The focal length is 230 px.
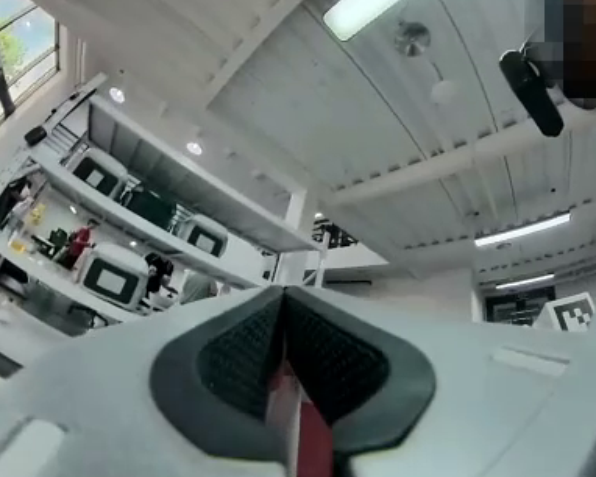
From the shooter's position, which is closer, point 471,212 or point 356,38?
point 356,38

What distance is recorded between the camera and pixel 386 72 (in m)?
1.454

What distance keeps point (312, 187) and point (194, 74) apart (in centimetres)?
182.5

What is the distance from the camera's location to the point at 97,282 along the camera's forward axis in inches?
36.01

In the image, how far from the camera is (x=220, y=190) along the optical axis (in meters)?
1.444

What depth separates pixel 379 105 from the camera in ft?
5.761

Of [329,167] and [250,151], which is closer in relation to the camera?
[250,151]

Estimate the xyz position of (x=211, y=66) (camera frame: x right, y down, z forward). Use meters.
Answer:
(-0.781, -1.506, 1.636)

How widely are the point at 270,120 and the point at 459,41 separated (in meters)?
1.811

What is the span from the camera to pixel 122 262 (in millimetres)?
1001

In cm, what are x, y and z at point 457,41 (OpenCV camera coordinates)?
(117.7, -128.2, 109.6)

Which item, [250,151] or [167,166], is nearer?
[167,166]

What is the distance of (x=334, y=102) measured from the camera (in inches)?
71.45

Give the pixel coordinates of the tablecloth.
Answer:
(306, 449)

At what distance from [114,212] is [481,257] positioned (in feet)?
17.516

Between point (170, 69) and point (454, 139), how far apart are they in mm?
2836

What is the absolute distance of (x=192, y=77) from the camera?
1.773 m

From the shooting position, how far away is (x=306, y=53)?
4.696 feet
